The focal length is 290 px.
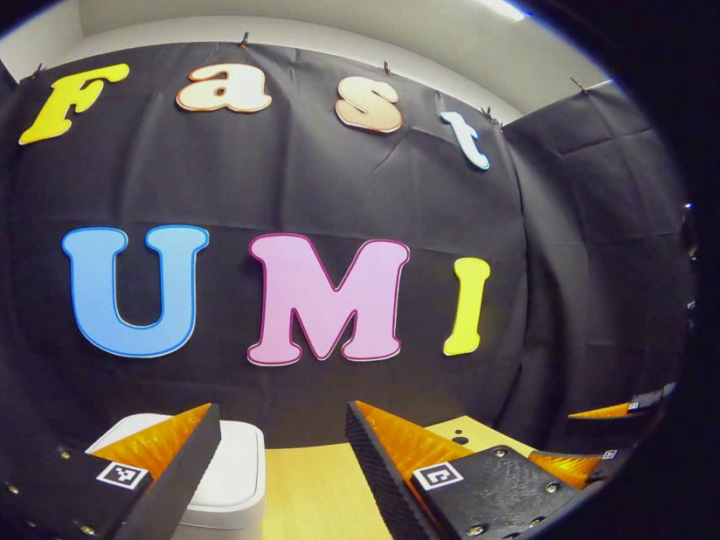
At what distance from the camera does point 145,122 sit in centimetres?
42.6

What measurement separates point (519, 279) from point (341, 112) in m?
0.795

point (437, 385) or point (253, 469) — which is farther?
point (437, 385)

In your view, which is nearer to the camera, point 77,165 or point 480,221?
point 77,165

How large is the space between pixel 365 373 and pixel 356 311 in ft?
0.583

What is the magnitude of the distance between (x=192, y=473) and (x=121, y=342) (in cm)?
53.2

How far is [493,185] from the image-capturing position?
2.731ft

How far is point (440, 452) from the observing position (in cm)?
8.7

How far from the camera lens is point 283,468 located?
50.1 centimetres

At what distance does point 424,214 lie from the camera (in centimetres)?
70.0

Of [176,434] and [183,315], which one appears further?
[183,315]

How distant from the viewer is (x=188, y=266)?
0.472m

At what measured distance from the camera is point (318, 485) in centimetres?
45.3

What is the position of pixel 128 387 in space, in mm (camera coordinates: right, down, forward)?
(-494, 298, 405)

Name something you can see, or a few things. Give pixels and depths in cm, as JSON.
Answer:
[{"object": "bin", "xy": [233, 498], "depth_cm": 15.5}]

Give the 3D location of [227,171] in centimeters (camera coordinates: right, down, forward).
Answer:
(-26.7, -24.7, 51.6)

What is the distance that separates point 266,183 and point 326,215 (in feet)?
0.497

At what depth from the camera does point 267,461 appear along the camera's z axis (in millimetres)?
520
